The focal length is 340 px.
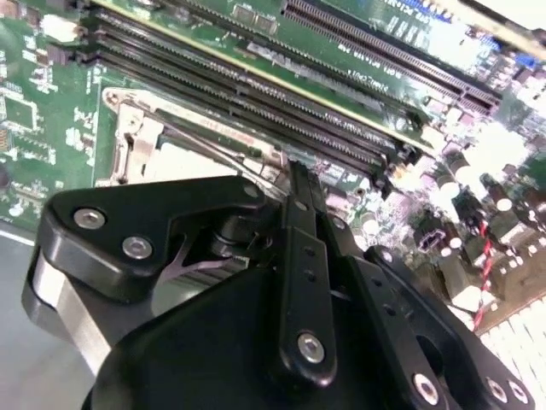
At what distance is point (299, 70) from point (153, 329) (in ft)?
0.321

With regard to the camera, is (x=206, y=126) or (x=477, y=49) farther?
(x=206, y=126)

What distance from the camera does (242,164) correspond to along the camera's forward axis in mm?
161

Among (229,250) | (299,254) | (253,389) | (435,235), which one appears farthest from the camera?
(435,235)

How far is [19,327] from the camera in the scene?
0.595ft

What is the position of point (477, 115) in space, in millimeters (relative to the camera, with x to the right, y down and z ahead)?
(86, -37, 140)

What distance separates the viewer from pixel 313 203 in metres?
0.128

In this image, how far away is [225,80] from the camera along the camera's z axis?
0.457 feet

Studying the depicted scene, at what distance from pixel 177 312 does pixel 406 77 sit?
122mm

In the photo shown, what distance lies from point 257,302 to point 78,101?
0.139 m

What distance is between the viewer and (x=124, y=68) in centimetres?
14.1

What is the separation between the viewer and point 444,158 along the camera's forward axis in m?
0.154

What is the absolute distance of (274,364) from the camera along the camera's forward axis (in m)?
0.060

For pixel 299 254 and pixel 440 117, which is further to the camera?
pixel 440 117

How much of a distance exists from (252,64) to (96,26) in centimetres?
7.1

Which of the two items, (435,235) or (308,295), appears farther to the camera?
(435,235)

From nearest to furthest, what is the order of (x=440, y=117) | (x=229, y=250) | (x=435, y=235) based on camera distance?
(x=229, y=250) < (x=440, y=117) < (x=435, y=235)

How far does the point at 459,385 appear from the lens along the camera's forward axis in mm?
83

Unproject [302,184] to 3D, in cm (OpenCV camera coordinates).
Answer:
(1.2, -0.7, 13.7)

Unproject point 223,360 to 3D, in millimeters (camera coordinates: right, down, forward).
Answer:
(-9, 28, 61)

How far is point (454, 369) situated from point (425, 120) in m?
0.089

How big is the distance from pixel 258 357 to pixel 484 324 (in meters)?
0.157

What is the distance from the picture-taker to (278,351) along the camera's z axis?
0.060 metres
